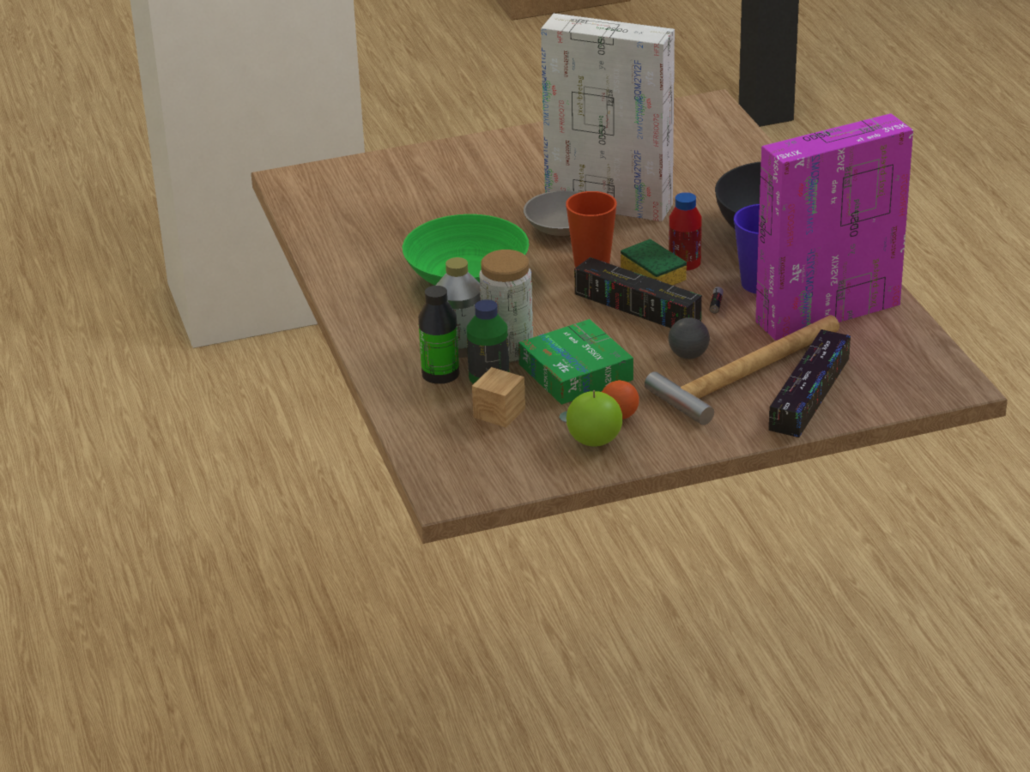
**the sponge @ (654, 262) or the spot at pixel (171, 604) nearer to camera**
the sponge @ (654, 262)

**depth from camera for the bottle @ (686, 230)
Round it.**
about 3.3 metres

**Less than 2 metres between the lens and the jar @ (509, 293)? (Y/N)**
N

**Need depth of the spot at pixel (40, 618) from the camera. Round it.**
about 4.1 metres

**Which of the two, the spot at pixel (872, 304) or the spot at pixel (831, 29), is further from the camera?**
the spot at pixel (831, 29)

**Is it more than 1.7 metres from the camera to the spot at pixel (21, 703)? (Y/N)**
Y

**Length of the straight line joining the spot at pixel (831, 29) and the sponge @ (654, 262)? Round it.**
about 2.9 metres

